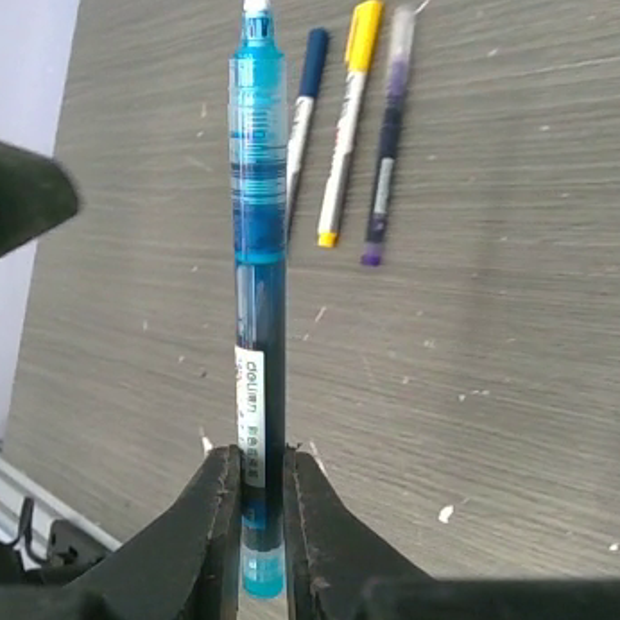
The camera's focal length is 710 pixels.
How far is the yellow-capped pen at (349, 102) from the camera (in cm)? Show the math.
Actual size ≈ 14.0 cm
Edge pixels: (321, 247), (370, 0)
Size in the image = √((370 - 321)² + (247 - 0)²) = 252 px
Distance from the camera = focal length · actual size / size in the image = 710 · 14.0 / 252 = 39.4 cm
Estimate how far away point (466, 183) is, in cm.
35.1
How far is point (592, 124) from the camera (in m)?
0.307
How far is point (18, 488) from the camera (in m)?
0.678
